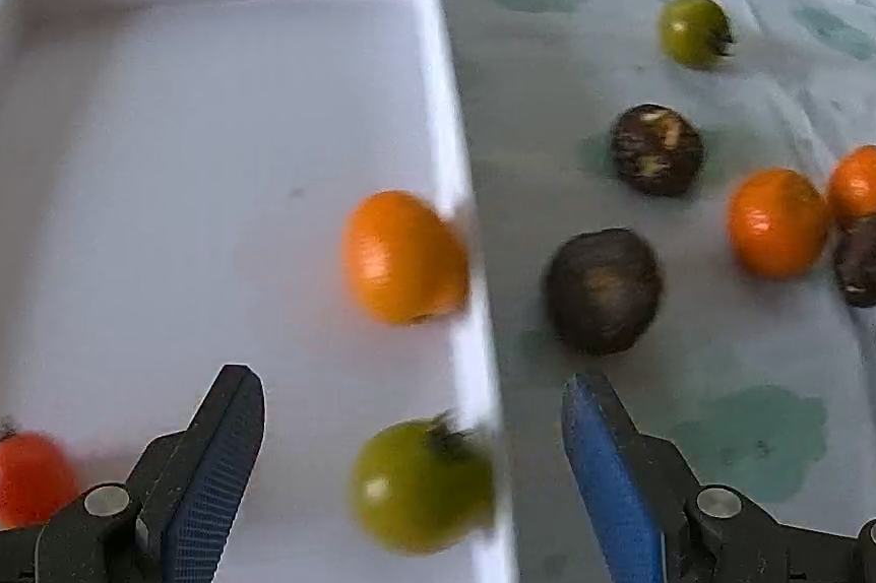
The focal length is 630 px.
Which way should the camera pan to push the red cherry tomato at <25, 474> further from the centre of the view, right or left?

right

If a laser dot intended for the green tomato at <420, 483> fell on the red cherry tomato at <25, 474>, would the dot be off to the left or right of where it should be?

left

If objects in the photo were listed from top to bottom, which of the green tomato at <420, 483> or the smaller orange at <403, 254> would come later?

the green tomato

